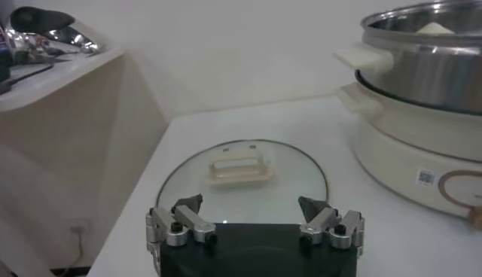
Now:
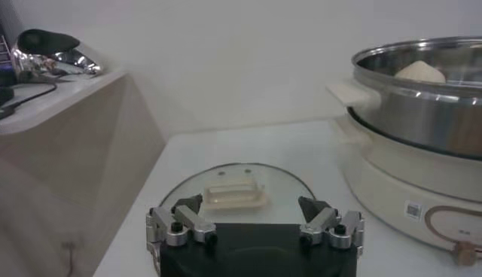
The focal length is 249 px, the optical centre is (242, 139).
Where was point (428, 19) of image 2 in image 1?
out of view
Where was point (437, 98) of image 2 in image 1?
[456, 53]
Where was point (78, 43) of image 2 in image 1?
[73, 20]
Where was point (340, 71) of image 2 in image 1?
[345, 44]
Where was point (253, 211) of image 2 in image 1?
[259, 185]
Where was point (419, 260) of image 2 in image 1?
[432, 227]
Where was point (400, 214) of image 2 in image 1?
[412, 183]
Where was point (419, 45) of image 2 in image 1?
[432, 7]
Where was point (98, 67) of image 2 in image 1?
[95, 45]
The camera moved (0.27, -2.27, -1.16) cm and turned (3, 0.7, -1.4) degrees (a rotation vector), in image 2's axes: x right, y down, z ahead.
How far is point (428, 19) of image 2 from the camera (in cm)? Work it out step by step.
Same point in image 1: out of view, so can't triangulate
Depth by eye ≈ 56.1 cm
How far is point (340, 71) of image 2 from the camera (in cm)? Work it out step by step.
Same point in image 1: (345, 44)
Lens distortion: small
With the camera's turn undone = (345, 44) rotated by (-3, -0.7, 1.4) degrees = (342, 62)
Disparity in y = 62 - 71 = -9 px, too small to triangulate
Depth by eye ≈ 62.6 cm
